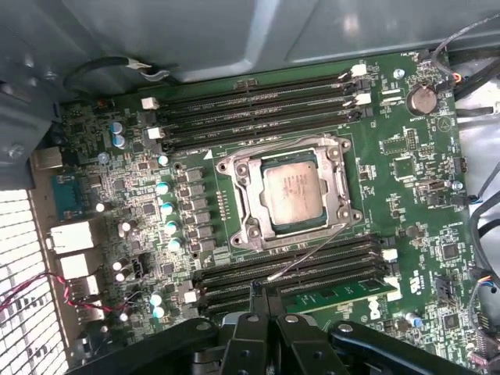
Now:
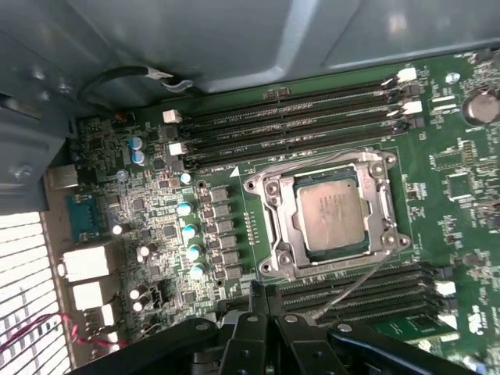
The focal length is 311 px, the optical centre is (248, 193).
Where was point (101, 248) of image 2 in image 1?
[86, 223]
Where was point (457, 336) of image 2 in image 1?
[400, 296]
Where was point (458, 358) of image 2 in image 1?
[401, 315]
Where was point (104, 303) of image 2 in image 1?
[89, 274]
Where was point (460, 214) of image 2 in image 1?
[404, 192]
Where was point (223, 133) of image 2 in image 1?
[198, 120]
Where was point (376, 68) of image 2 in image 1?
[333, 63]
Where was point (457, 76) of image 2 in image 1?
[402, 72]
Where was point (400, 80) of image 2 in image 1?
[353, 74]
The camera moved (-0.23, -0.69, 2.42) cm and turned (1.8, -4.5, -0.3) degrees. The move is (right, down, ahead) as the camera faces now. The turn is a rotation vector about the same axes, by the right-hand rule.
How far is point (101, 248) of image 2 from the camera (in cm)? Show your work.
In image 1: (86, 223)
Lens distortion: small
Corrected for the turn = (86, 223) rotated by (-1.8, 4.5, 0.3) degrees = (115, 231)
Parallax in y = 231 − 248 = -17 px
Pixels from centre = 231 − 193 = 38 px
Depth = (focal length × move down − pixels from centre × move ahead) ÷ parallax = (311 × (-0.69) − 38 × 2.42) ÷ (-17) = (-214.59 − 91.96) ÷ (-17) = -306.55 ÷ (-17) = 18.0 cm
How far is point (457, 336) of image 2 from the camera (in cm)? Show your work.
In image 1: (400, 296)
Lens distortion: small
Corrected for the turn = (400, 296) rotated by (-1.8, 4.5, 0.3) degrees = (433, 313)
Parallax in x = 433 − 457 = -24 px
Pixels from centre = 433 − 248 = 185 px
Depth = (focal length × move right − pixels from centre × move ahead) ÷ parallax = (311 × (-0.23) − 185 × 2.42) ÷ (-24) = (-71.53 − 447.7) ÷ (-24) = -519.23 ÷ (-24) = 21.6 cm
